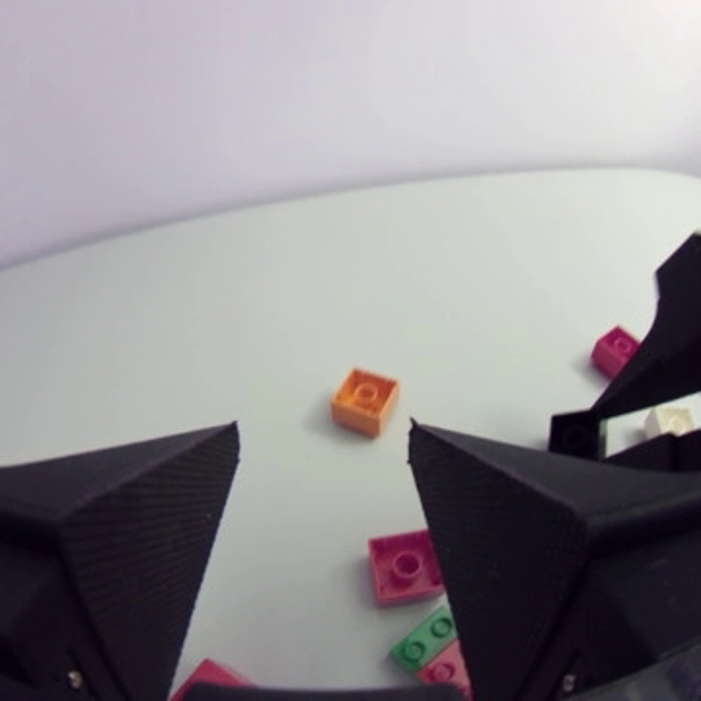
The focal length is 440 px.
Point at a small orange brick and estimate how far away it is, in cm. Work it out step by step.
Position in the image: (365, 398)
Edges: (353, 430), (371, 374)
Apparent span = √((371 - 353)² + (430 - 374)²) = 59 px
Real span ≈ 3.7 cm
Depth = focal length × real span / apparent span = 440 × 3.7 / 59 = 27.6 cm
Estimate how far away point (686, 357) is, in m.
0.152
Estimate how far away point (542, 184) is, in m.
0.530
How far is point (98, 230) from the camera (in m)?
0.524
